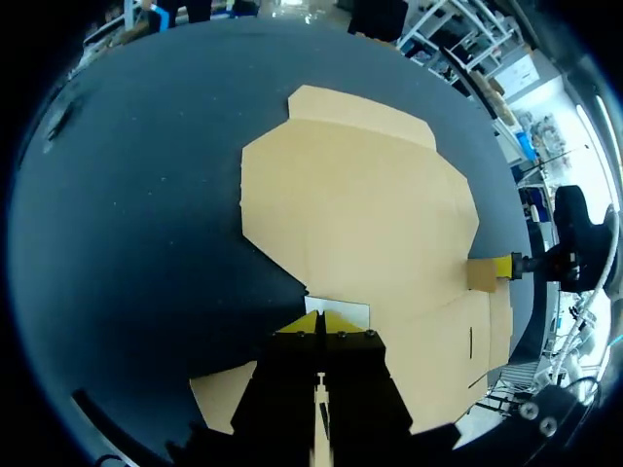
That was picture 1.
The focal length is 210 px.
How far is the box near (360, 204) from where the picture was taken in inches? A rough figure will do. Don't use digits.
six inches
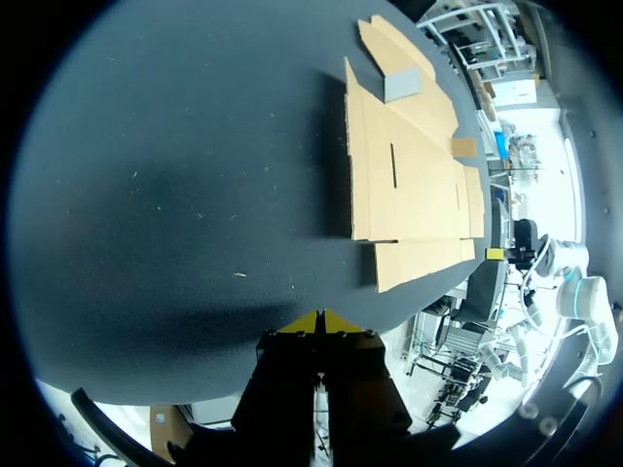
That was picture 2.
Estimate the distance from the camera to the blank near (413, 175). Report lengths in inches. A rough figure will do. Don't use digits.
eight inches
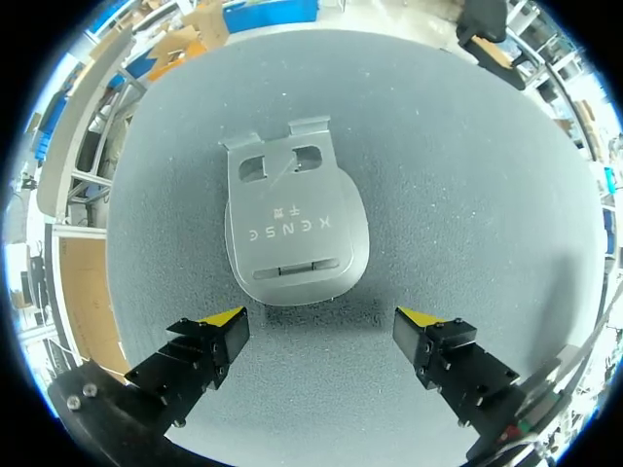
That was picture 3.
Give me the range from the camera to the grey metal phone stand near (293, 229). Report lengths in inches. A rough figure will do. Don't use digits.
four inches
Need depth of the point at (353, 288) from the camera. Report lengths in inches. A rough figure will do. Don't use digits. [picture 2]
six inches
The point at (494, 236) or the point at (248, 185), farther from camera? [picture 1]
the point at (494, 236)
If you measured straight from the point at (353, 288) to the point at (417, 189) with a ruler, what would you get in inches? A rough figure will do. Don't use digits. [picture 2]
five inches
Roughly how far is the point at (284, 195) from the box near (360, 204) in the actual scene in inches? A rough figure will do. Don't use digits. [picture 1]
two inches
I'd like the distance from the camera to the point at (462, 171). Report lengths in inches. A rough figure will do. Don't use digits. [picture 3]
five inches
